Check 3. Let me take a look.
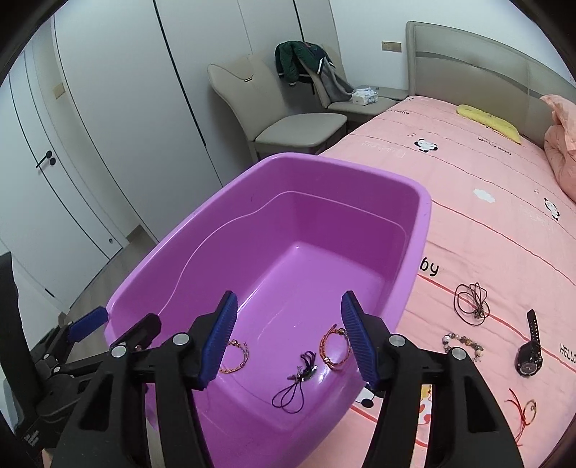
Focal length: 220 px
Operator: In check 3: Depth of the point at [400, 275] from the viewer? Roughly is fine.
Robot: Roughly 16 centimetres from the viewpoint.
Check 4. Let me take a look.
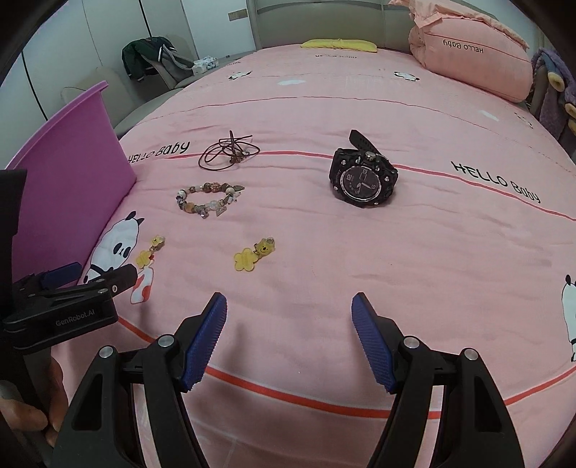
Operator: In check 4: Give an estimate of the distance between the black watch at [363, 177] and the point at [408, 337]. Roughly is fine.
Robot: Estimated: 15 centimetres.
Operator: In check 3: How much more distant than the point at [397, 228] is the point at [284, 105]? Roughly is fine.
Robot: Close to 82 centimetres.
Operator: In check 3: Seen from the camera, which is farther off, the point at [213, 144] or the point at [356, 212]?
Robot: I'd go with the point at [213, 144].
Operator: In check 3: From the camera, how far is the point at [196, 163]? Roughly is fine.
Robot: It's about 108 centimetres away.
